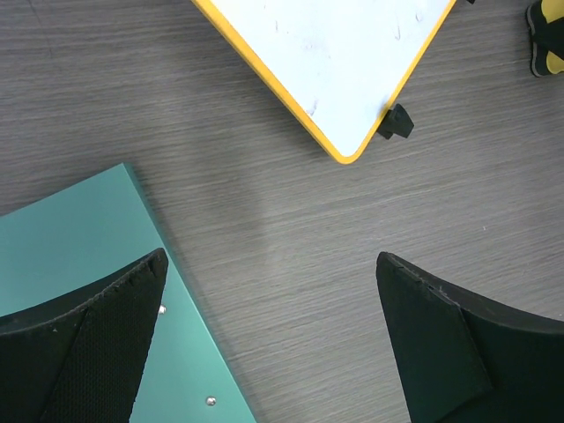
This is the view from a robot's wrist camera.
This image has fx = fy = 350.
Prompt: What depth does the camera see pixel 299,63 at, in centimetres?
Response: 21.2

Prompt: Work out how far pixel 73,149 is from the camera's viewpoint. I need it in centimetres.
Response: 25.7

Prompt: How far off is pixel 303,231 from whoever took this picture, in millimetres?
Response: 303

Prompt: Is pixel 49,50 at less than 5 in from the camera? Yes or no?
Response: no

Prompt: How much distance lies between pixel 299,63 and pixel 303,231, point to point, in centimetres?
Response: 14.1

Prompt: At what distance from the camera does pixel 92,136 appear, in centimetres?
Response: 26.0

